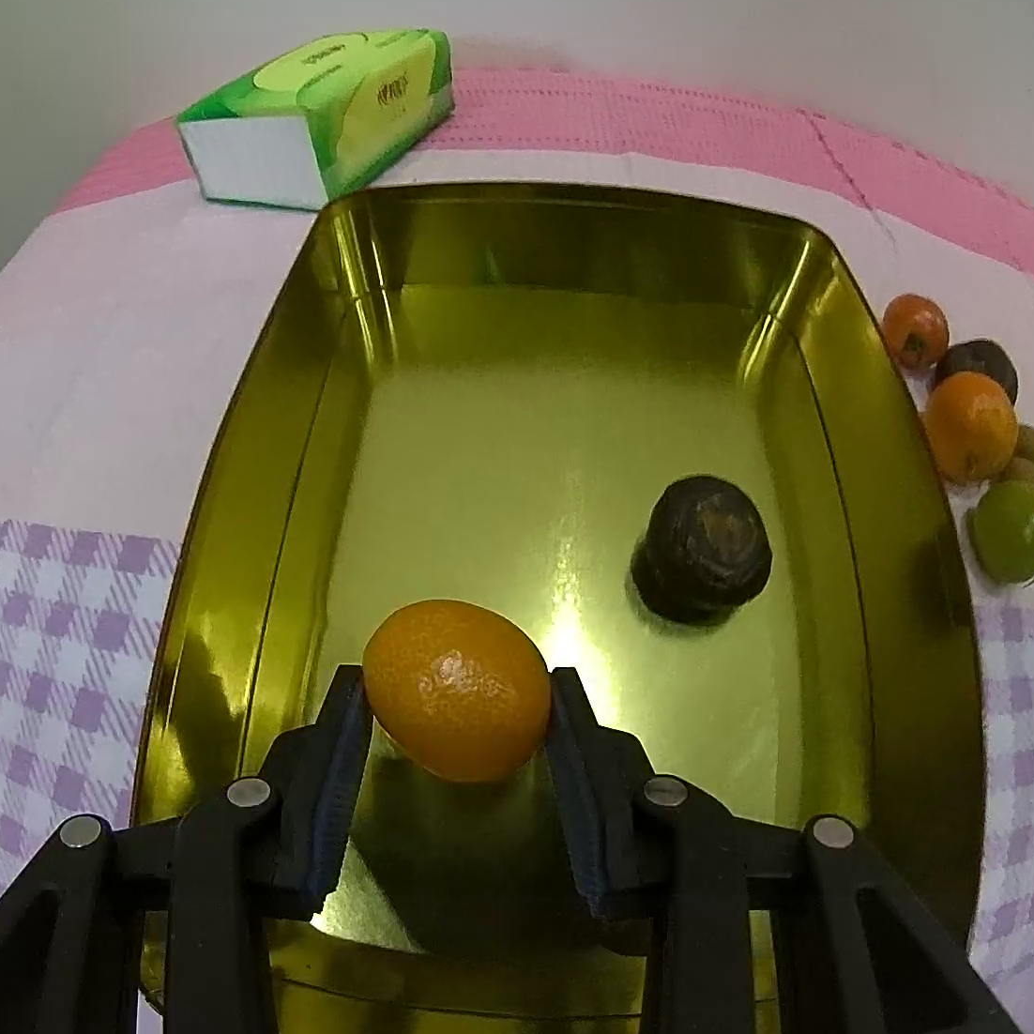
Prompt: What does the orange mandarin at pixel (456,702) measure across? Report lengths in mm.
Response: Roughly 36 millimetres

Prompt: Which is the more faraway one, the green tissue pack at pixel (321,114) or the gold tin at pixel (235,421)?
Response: The green tissue pack

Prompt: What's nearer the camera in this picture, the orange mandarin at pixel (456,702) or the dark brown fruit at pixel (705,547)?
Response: The orange mandarin

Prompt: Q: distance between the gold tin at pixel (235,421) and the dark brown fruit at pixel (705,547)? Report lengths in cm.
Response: Roughly 11.8 centimetres

